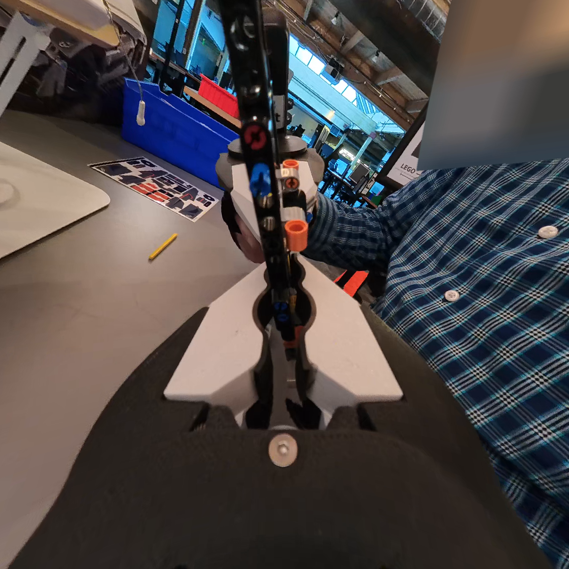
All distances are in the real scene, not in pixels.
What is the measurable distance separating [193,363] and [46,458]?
0.393 feet

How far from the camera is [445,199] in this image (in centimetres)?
28.9

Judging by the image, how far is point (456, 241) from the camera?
0.817 feet

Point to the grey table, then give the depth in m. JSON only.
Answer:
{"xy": [92, 292], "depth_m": 0.198}

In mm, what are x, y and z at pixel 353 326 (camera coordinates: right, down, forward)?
(25, 15, 85)

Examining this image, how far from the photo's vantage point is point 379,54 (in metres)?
4.795

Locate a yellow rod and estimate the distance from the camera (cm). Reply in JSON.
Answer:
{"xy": [163, 246], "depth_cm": 28.3}

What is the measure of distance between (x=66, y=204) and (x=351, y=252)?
357 mm

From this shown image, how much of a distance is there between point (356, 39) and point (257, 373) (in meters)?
6.853

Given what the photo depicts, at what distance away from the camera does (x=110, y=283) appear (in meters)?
0.214

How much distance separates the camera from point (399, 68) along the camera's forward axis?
3434mm

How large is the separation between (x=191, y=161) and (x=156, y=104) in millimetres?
107

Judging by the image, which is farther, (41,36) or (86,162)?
(86,162)

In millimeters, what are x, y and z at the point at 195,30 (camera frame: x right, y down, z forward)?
(-1851, -5272, 4946)

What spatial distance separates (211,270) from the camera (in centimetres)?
30.6

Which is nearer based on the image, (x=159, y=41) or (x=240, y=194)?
(x=240, y=194)

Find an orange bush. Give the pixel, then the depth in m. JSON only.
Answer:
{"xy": [296, 235], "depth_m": 0.097}

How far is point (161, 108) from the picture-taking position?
1.482 ft

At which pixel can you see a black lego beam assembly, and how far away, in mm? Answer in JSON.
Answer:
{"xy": [255, 108], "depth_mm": 65}

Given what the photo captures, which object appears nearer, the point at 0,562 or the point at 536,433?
the point at 0,562

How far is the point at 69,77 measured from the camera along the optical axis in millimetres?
384

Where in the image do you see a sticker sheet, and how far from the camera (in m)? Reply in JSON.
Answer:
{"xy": [157, 184], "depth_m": 0.409}
